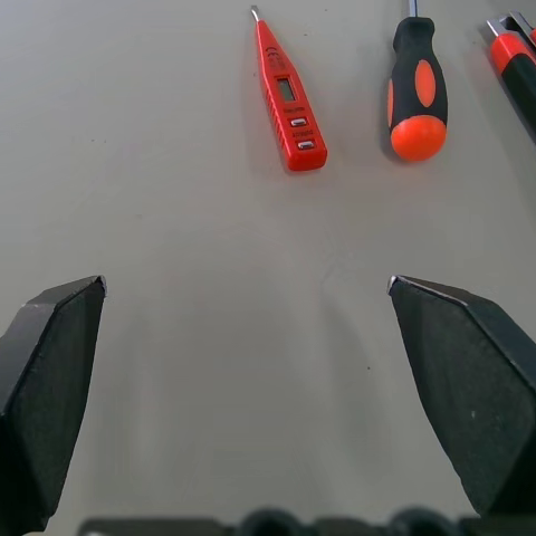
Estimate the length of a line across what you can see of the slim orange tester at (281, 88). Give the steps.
Real size ~ 1.8 cm
Edges: (264, 95), (301, 81)
Size in the image = sqrt((301 - 264)**2 + (95 - 81)**2) = 40 px
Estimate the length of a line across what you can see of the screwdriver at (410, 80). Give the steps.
Real size ~ 2.2 cm
Edges: (390, 80), (443, 80)
Size in the image = 443 - 390 = 53 px
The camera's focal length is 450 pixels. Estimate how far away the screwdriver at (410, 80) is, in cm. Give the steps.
Distance = focal length * real size / size in the image = 450 * 2.2 / 53 = 18.7 cm
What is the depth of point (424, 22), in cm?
21.3
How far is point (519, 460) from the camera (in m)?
0.062
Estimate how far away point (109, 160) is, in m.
0.196
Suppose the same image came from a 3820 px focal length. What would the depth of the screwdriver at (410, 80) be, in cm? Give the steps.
Distance = focal length * real size / size in the image = 3820 * 2.2 / 53 = 158.6 cm
